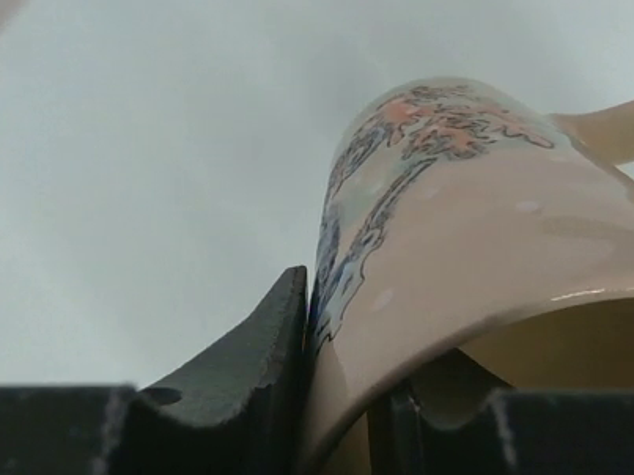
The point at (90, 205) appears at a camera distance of 16.8in.
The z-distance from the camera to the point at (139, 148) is 16.3in.
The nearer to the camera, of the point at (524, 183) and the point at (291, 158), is the point at (524, 183).
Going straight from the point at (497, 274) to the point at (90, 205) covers 15.1in.
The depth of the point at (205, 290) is 16.2in.
